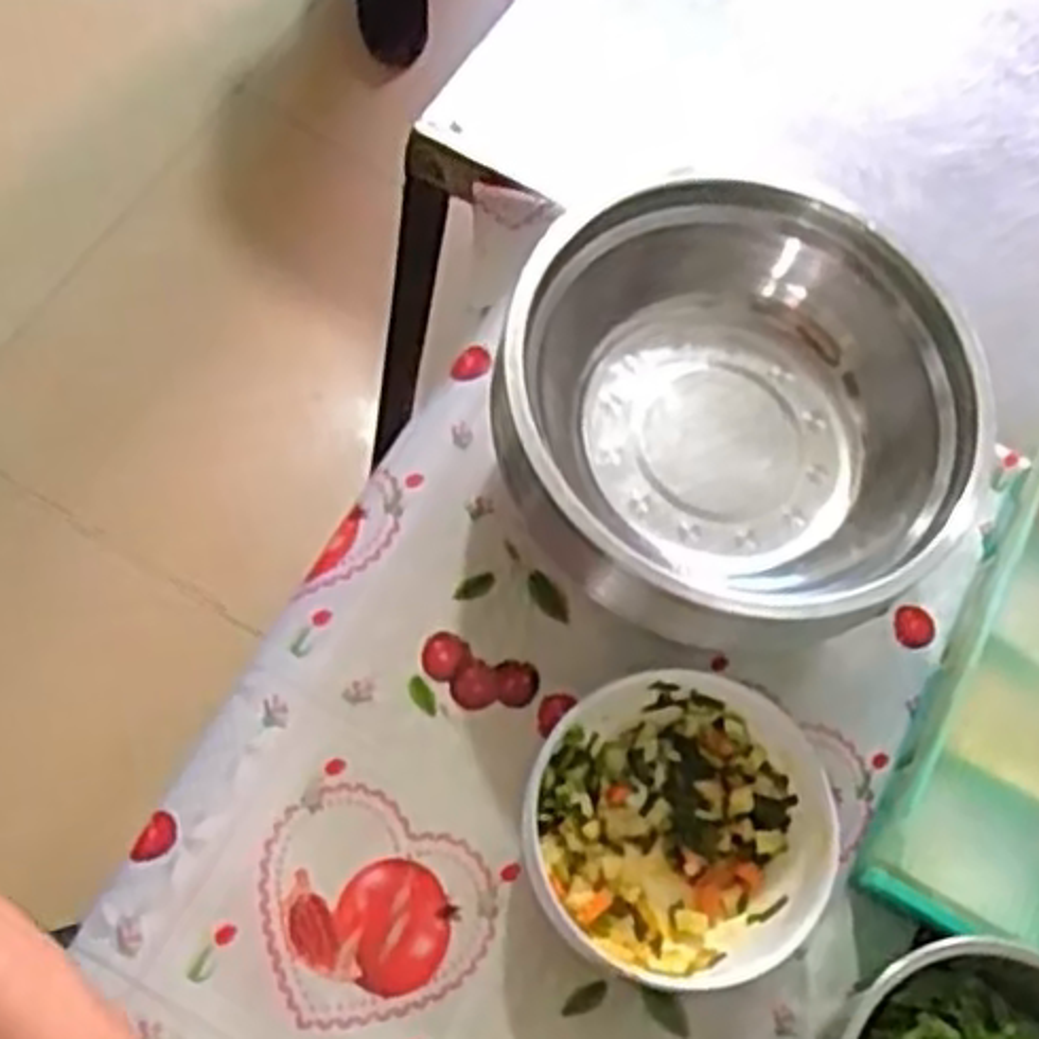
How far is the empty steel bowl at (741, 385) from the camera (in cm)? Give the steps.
Edge pixels: (488, 411), (993, 411)
True size: about 25.9 cm
Size in pixels = 993 - 488 = 505 px
Focal length: about 1300 px
Depth = focal length * true size / size in pixels = 1300 * 25.9 / 505 = 66.7 cm
